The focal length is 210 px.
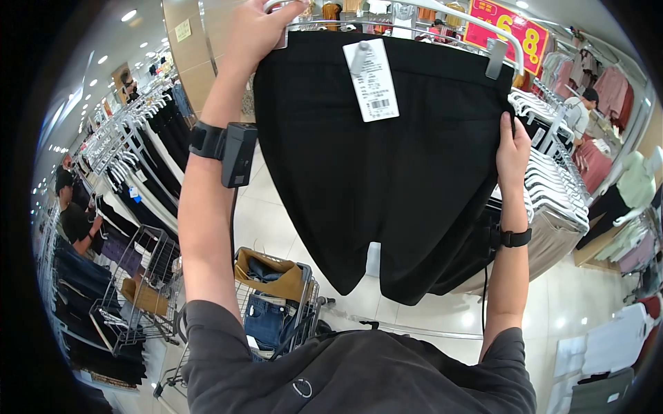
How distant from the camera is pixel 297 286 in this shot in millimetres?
808

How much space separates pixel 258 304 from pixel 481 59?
1123 mm

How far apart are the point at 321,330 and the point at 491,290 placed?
126.7cm

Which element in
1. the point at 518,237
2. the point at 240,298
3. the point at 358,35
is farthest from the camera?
the point at 240,298

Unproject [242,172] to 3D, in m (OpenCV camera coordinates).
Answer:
(-0.116, -0.044, 0.194)

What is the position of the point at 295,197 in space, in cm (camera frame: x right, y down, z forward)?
(-10.8, -3.1, 37.5)

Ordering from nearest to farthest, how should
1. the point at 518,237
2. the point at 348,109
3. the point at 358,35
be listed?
1. the point at 358,35
2. the point at 348,109
3. the point at 518,237

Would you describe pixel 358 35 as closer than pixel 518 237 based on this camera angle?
Yes

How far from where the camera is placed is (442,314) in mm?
1480

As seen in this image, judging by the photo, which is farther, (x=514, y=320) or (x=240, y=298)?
(x=240, y=298)

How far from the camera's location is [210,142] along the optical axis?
176mm

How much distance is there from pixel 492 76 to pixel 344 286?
0.81 metres

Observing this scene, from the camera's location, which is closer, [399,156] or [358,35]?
[358,35]

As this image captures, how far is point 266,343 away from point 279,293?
11.68 inches

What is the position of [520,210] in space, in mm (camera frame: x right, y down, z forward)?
(261, -6, 259)

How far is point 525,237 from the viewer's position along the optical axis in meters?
0.27

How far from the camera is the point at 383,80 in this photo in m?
0.21

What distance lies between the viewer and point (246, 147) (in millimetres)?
179

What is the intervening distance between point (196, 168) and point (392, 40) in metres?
0.27

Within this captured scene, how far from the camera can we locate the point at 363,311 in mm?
1462

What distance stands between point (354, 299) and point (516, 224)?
54.82 inches

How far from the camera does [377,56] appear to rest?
194 millimetres

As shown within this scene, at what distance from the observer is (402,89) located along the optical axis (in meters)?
0.22
